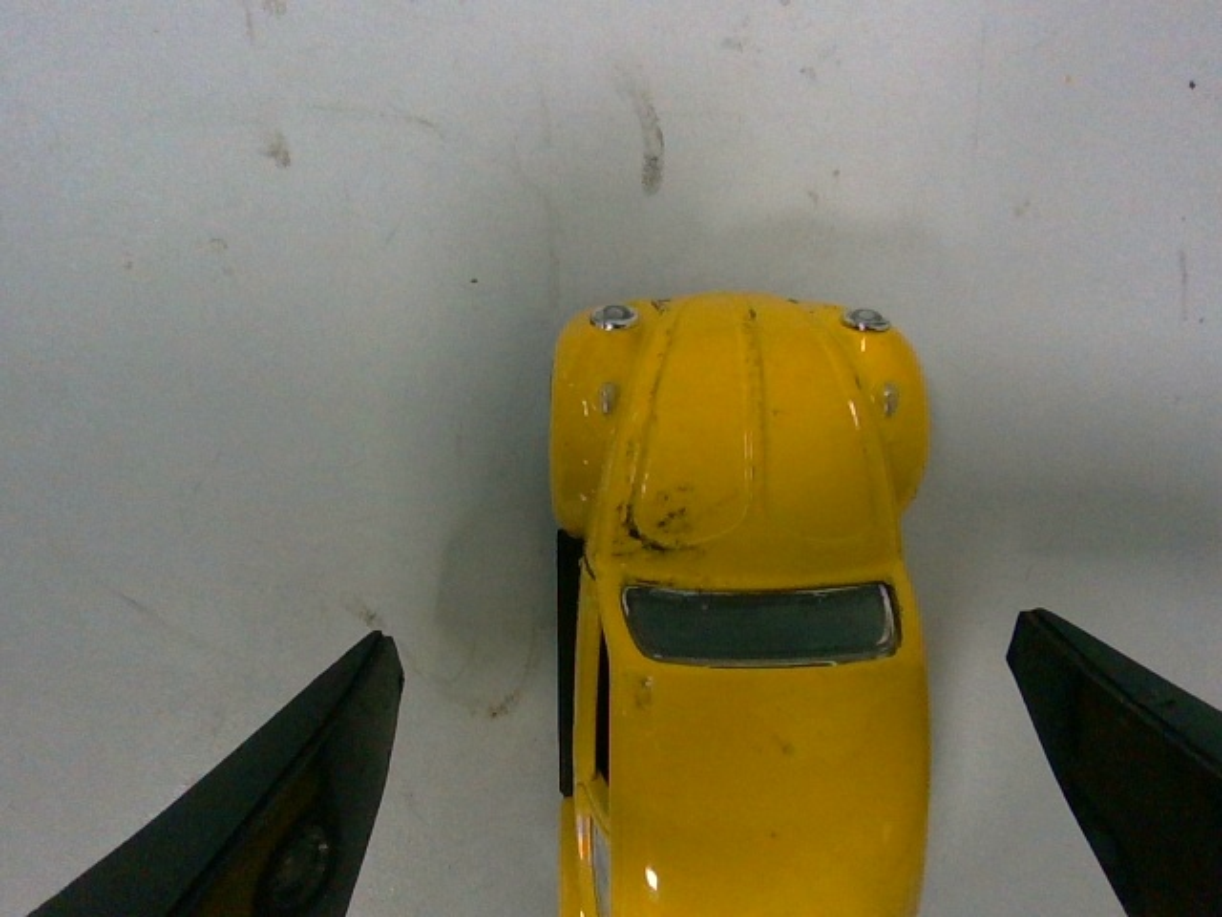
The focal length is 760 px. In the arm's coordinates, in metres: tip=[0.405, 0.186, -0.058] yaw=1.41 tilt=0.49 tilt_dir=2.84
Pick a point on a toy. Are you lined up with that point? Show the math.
Toy: pixel (747, 575)
Spot straight below the gripper: (671, 638)
Gap right in the image: about 0.005 m
Gap up in the image: about 0.012 m
Image right, in the arm's axes = (cos(yaw), sin(yaw)) = (cos(1.41), sin(1.41)) = (0.160, 0.987)
Image up, in the arm's axes = (-sin(yaw), cos(yaw)) = (-0.987, 0.160)
Move = gap right * image right + gap up * image up = 0.005 * (0.160, 0.987) + 0.012 * (-0.987, 0.160) = (-0.011, 0.007) m
Goal = tip + move = (0.405, 0.186) + (-0.011, 0.007) = (0.394, 0.193) m
Length of the move = sqrt((-0.011)^2 + 0.007^2) = 0.013 m
Lined up (within 0.02 m)? 0.013 < 0.02, so yes
